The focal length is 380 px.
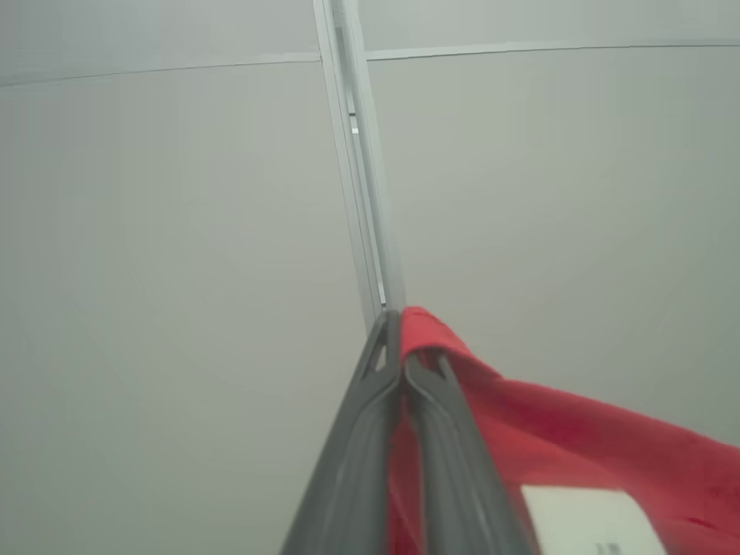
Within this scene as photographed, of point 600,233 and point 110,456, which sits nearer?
point 110,456

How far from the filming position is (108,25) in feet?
2.088

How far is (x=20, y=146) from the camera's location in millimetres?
602

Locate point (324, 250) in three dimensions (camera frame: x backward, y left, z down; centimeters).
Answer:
(-63.3, 7.4, -4.4)

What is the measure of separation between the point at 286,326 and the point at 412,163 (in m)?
0.339

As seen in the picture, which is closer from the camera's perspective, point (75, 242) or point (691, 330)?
point (75, 242)

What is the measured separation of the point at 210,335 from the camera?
1.974 feet

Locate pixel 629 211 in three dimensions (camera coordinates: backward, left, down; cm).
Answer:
(-65.8, -47.9, -12.3)

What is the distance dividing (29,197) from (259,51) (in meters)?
0.417

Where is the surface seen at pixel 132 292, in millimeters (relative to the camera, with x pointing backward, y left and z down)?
(-596, 354, 23)

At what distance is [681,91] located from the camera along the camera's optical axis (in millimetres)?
675

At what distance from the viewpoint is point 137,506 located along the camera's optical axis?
56.4 centimetres

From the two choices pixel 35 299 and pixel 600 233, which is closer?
pixel 35 299

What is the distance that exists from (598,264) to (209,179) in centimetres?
68.8

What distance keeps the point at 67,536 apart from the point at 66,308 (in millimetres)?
331

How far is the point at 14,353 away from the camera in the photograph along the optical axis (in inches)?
22.43

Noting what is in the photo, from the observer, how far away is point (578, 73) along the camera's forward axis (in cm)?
68.7

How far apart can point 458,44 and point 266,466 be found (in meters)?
0.779

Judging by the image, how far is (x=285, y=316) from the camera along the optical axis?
24.28 inches

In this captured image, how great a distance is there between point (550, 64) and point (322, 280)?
22.87 inches

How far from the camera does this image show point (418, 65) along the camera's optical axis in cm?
66.0
